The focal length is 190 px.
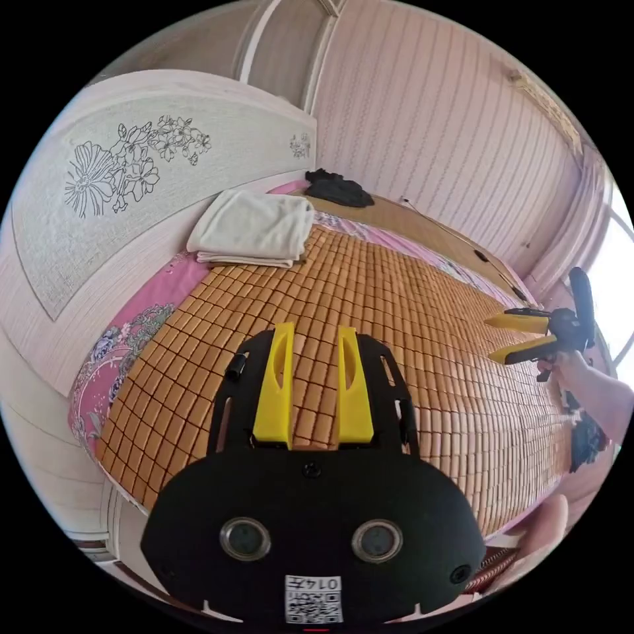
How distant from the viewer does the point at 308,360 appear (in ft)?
1.016

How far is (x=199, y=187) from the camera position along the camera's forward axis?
1.301ft

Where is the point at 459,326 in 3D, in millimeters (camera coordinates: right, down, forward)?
(418, 10, 463)

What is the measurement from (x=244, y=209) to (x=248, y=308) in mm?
319

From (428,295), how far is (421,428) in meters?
0.410

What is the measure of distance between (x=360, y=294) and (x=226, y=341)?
1.063 feet

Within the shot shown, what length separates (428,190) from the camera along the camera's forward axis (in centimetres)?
128.9

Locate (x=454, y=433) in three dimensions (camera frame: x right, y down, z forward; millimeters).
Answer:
(257, 210, 261)

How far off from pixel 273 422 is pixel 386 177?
1950 millimetres

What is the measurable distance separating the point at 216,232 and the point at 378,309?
1.487ft

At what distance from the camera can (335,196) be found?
984 millimetres

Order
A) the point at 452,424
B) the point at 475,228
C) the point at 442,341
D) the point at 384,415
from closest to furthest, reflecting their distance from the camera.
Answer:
the point at 384,415
the point at 452,424
the point at 442,341
the point at 475,228

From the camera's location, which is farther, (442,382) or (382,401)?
(442,382)

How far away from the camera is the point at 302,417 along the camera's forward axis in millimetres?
249

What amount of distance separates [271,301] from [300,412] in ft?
0.737

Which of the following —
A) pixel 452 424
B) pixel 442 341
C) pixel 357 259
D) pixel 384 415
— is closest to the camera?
pixel 384 415

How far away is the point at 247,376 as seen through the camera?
0.264 ft

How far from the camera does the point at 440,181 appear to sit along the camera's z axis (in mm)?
1189

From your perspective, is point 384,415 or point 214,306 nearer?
point 384,415

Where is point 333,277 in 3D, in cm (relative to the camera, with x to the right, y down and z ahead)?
(3.7, -12.0, 47.5)

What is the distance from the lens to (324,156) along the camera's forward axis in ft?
4.183

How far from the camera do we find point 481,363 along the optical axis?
1.270ft

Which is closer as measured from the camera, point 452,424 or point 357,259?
point 452,424
